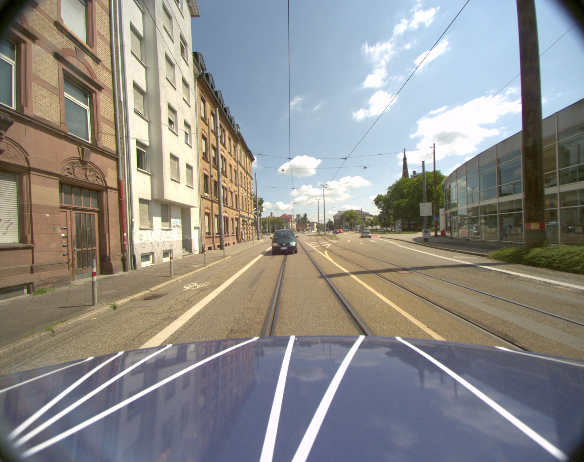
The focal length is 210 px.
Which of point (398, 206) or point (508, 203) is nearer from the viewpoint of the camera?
point (508, 203)

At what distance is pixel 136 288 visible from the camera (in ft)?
21.5

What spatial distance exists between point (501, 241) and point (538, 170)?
8.32m

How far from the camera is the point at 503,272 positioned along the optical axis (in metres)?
6.91

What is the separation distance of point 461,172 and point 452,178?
8.42ft

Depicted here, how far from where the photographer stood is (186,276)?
834cm

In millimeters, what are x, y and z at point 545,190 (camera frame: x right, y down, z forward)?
(13956, -2352, 11341)

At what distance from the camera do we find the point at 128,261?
896cm

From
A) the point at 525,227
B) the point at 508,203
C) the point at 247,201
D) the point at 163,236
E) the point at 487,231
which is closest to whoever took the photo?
the point at 525,227

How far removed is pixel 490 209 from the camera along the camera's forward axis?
17465 millimetres

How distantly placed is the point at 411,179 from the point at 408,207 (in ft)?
56.7

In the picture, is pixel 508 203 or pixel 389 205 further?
pixel 389 205

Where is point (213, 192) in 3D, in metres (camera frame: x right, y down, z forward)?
(-7.42, -3.85, 19.17)

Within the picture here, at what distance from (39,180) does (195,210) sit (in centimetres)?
948

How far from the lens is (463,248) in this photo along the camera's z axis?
13.4m

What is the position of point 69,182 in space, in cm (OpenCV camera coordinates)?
(-733, -165, 671)

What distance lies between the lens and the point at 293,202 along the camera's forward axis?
28579 millimetres

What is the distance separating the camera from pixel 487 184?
18.0m

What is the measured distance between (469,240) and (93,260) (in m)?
25.8

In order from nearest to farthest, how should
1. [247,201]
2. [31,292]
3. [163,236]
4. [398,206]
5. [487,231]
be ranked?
[31,292] < [163,236] < [487,231] < [247,201] < [398,206]

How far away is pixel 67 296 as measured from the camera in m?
5.79

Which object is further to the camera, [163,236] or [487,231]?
[487,231]

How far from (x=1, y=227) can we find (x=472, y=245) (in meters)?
22.6
